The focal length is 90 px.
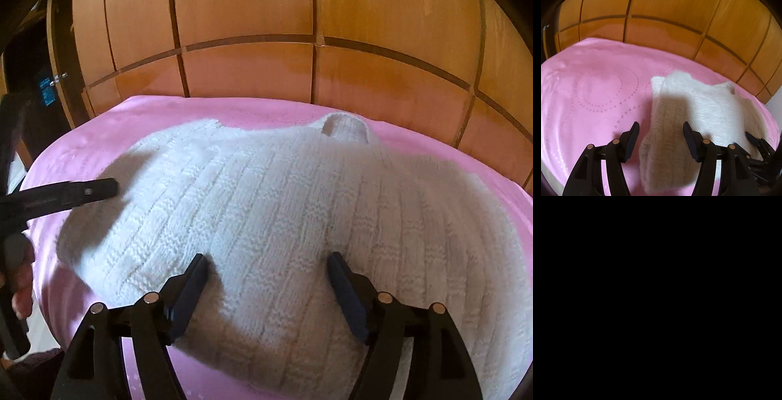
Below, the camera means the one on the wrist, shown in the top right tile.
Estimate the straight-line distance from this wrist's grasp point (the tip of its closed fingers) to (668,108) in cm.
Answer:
2.6

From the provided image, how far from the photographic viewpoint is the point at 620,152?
2.55 inches

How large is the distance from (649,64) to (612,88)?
0.135 meters

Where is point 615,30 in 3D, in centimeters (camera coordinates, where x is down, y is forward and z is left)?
(-35.0, 32.0, 23.0)

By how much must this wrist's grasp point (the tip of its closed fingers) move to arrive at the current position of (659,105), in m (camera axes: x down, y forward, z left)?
(-0.027, 0.010, 0.003)

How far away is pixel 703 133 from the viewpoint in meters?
0.126

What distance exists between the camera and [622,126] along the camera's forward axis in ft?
0.390

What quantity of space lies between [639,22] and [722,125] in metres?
0.476

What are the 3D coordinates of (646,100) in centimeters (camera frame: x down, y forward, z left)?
(0.0, 16.1, 2.6)

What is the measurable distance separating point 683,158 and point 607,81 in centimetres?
18.9

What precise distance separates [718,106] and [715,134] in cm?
5.6

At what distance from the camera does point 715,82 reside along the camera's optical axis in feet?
0.979

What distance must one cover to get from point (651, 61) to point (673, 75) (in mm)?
119

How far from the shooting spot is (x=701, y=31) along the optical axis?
0.303 metres

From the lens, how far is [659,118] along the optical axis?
0.420 feet

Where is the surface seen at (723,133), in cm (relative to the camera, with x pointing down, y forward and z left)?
(5.9, 12.7, -10.8)

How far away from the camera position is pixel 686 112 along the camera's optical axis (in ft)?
0.464

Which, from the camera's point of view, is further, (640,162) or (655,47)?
(655,47)

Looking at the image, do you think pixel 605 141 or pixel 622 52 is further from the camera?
pixel 622 52

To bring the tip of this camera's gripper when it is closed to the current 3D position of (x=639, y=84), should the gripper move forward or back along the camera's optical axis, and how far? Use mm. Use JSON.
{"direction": "forward", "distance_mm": 52}

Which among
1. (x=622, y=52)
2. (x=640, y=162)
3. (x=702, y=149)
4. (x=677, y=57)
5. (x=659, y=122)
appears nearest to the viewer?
(x=702, y=149)

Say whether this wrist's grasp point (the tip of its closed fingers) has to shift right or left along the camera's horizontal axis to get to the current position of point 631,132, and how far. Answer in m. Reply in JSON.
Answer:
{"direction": "left", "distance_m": 0.031}

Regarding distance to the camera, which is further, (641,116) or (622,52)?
(622,52)

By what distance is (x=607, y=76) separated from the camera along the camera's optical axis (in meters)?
0.171

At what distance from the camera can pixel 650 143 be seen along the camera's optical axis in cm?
10.8

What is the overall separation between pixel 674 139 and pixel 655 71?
174mm

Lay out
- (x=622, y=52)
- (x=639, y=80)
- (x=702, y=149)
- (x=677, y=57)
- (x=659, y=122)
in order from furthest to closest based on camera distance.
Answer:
(x=677, y=57)
(x=622, y=52)
(x=639, y=80)
(x=659, y=122)
(x=702, y=149)
